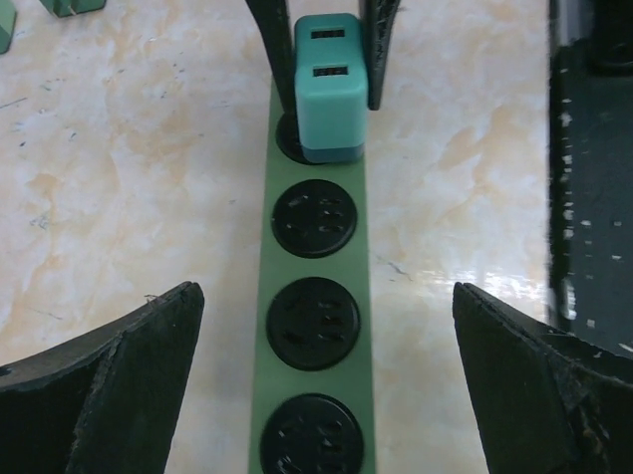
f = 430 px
**Question:** Determine the axial distance between the fingertips and the plug located at (332,80). Answer in inches.
**Answer:** 2.3 inches

**Question:** From fingertips to the green power strip located at (314,428), what's the distance in inches?
**Answer:** 1.8 inches

